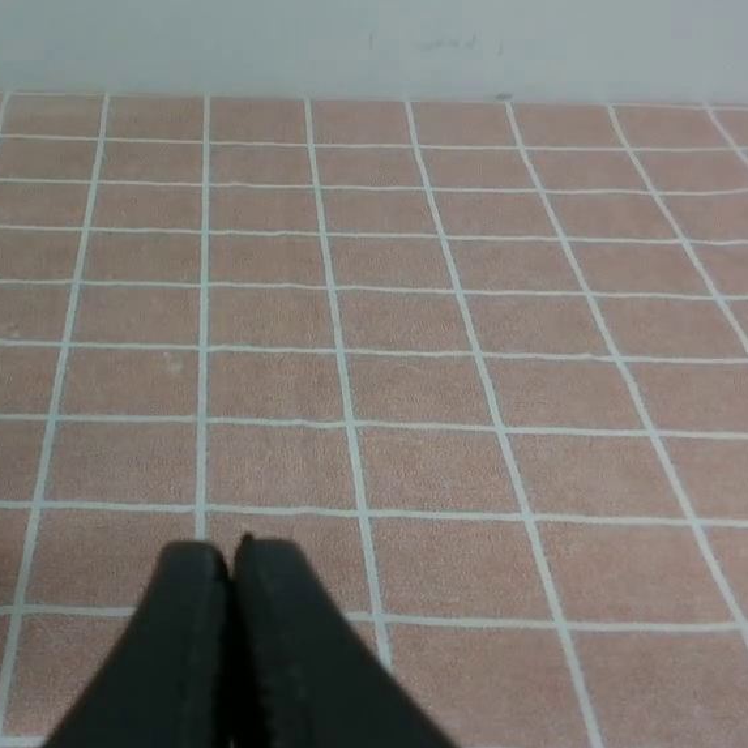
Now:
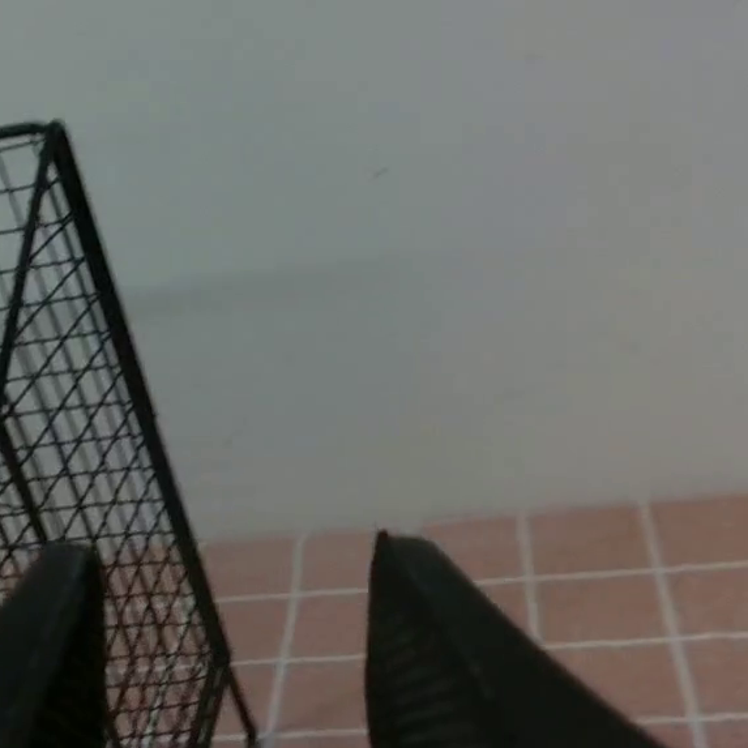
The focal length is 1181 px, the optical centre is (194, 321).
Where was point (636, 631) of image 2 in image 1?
[179, 176]
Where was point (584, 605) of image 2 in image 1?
[142, 157]
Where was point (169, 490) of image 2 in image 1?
out of view
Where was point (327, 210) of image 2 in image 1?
out of view
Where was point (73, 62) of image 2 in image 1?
out of view
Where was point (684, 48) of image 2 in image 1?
out of view
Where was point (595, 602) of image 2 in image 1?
[152, 156]
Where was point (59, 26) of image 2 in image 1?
out of view
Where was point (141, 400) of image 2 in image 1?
out of view
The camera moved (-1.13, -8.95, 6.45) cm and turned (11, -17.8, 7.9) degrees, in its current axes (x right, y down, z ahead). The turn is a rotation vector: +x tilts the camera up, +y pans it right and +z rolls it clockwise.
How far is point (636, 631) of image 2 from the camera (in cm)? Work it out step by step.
Same point in image 1: (179, 176)
Lens distortion: small
With the camera's turn undone = (179, 176) rotated by (-11, 17.8, -7.9) degrees = (551, 381)
Shift in y = 381 − 631 = -250 px
Pixels from centre = 381 − 321 = 60 px
Depth = (focal length × move down − pixels from centre × move ahead) / shift = (1181 × (-8.95) − 60 × 6.45) / (-250) = (-10569.95 − 387) / (-250) = -10956.95 / (-250) = 43.8 cm
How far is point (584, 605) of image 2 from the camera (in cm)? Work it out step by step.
Same point in image 1: (142, 157)
Lens distortion: small
With the camera's turn undone = (142, 157) rotated by (-11, 17.8, -7.9) degrees = (508, 367)
Shift in y = 367 − 605 = -238 px
Pixels from centre = 367 − 321 = 46 px
Depth = (focal length × move down − pixels from centre × move ahead) / shift = (1181 × (-8.95) − 46 × 6.45) / (-238) = (-10569.95 − 296.7) / (-238) = -10866.65 / (-238) = 45.7 cm
